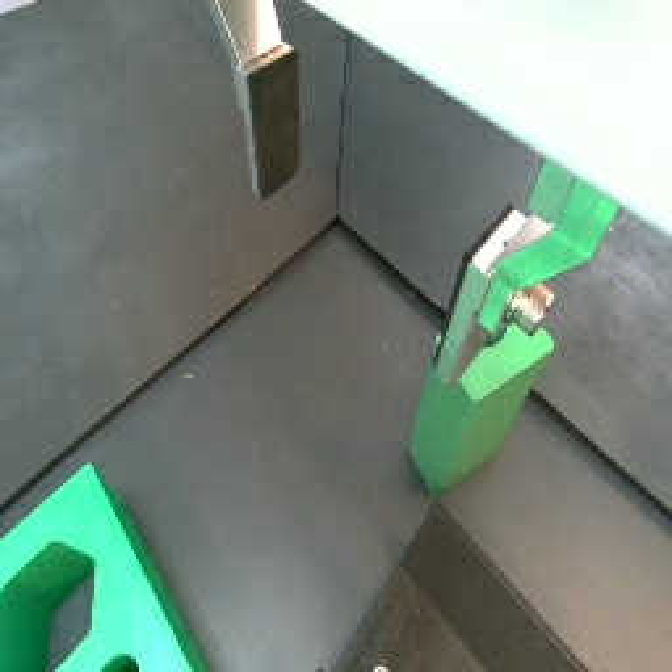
(1) 16 centimetres: is the spot at <190, 450> farther than that from the camera? Answer yes or no.
Solution: Yes
(2) whether the spot at <444, 633> is farther from the viewer than the spot at <368, 124>
Answer yes or no.
Solution: No
(3) What's the z-distance of the spot at <87, 518> from the camera?
Solution: 23.0 centimetres
(4) Tell me how far into the scene the spot at <140, 366> sits, measured from the camera.
Solution: 32.0 centimetres
(5) How far away from the viewer does the spot at <513, 557> sit?
Solution: 26.9 centimetres
(6) Along the viewing direction, how far away is the spot at <489, 458>?
Solution: 30.2 centimetres
